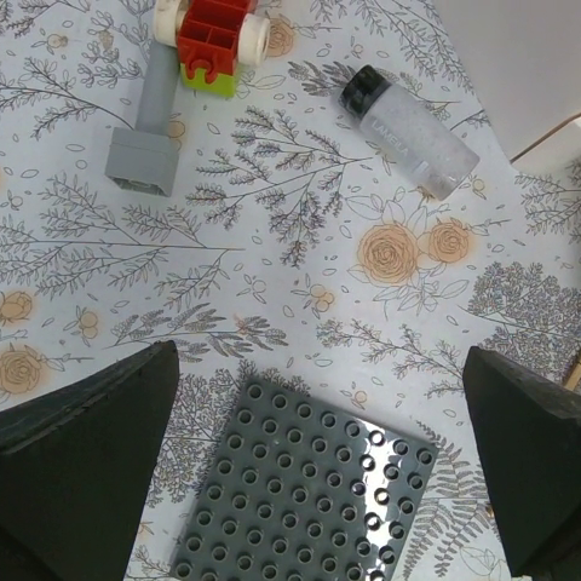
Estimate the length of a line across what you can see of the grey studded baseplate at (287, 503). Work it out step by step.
Real size ≈ 12.7 cm
Edge pixels: (208, 474), (402, 547)
Size in pixels = √((402 - 208)² + (547 - 474)²) = 207 px
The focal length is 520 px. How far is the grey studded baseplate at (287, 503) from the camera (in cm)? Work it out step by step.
Depth = focal length · real size / size in pixels = 520 · 12.7 / 207 = 31.9 cm
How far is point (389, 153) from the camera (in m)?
0.33
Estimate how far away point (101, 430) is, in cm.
10.2
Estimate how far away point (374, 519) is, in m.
0.32
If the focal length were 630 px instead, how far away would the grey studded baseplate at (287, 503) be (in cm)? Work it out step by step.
Depth = focal length · real size / size in pixels = 630 · 12.7 / 207 = 38.7 cm
